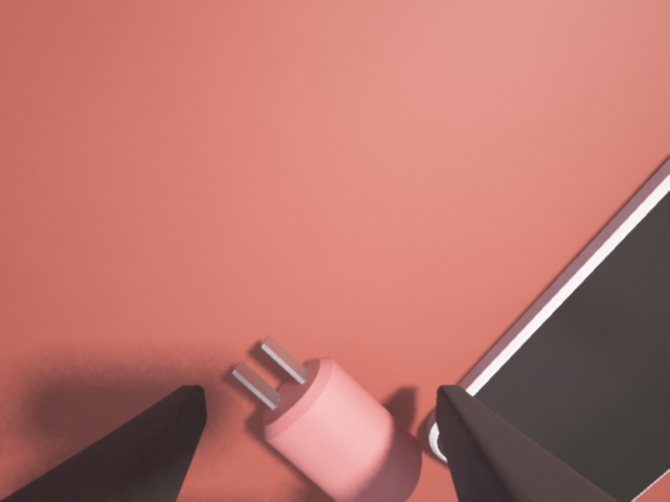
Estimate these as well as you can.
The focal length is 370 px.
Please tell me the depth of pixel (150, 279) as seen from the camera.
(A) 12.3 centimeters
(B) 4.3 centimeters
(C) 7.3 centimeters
A
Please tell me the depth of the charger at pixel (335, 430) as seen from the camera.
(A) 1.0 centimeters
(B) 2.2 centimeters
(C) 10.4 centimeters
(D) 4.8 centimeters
C
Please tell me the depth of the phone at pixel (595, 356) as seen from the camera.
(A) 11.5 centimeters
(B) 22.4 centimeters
A
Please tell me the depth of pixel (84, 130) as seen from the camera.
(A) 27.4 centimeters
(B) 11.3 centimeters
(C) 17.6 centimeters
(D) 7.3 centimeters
B
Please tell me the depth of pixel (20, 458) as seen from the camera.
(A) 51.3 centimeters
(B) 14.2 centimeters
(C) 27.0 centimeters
B
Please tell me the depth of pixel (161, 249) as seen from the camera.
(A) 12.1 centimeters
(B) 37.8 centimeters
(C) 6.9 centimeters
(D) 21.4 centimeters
A
